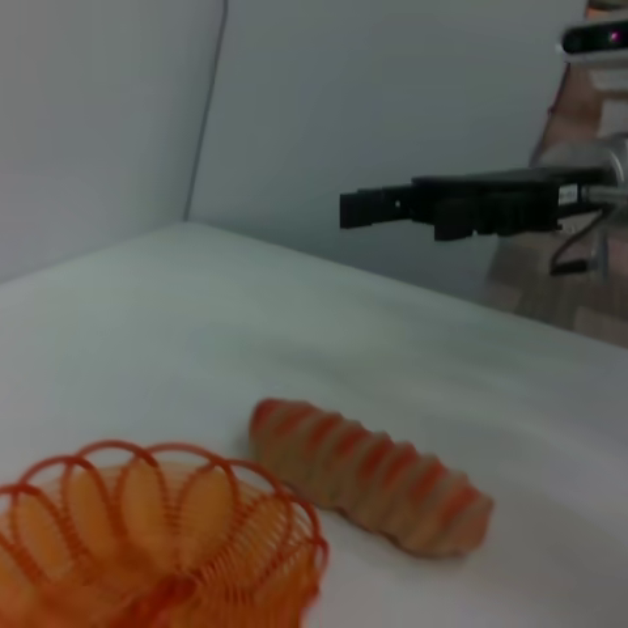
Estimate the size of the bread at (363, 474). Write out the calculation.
Actual size ~ 13.9 cm
Edges: (251, 417), (484, 536)
Apparent size = sqrt((484 - 251)**2 + (536 - 417)**2) = 262 px
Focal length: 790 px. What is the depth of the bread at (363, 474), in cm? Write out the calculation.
Depth = focal length * actual size / apparent size = 790 * 13.9 / 262 = 41.9 cm
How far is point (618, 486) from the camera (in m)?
0.52
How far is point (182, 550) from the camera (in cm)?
36.7
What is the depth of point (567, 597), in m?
0.41
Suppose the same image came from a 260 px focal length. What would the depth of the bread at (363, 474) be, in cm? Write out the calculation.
Depth = focal length * actual size / apparent size = 260 * 13.9 / 262 = 13.8 cm
